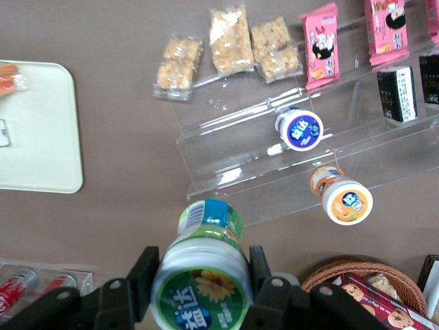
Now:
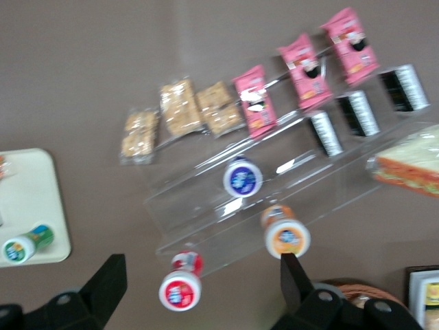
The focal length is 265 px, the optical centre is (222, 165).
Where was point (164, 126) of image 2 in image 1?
[208, 61]
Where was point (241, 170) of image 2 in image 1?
[304, 119]
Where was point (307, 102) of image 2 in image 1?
[379, 58]
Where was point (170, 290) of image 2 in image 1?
hidden
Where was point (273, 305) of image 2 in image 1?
[285, 271]
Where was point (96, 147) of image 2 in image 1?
[125, 73]
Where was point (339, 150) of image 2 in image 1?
[413, 116]
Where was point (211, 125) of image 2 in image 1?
[265, 67]
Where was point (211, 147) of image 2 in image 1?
[255, 94]
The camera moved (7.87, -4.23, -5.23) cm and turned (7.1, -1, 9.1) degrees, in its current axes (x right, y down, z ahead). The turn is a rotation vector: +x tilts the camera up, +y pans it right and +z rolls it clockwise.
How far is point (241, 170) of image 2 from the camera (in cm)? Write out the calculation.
Same point in image 1: (304, 119)
Lens distortion: small
With the camera's turn undone = (304, 119) rotated by (-7.1, 1, -9.1) degrees = (302, 139)
Shift in x = 302 − 241 = 61 px
Pixels from centre = 302 − 222 = 80 px
Depth = (focal length × move right − pixels from centre × move ahead) / shift = (265 × 7.87 − 80 × (-5.23)) / 61 = (2085.55 − (-418.4)) / 61 = 2503.95 / 61 = 41.0 cm
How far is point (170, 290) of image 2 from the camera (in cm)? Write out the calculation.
Same point in image 1: hidden, so can't triangulate
Depth by eye ≈ 37.5 cm
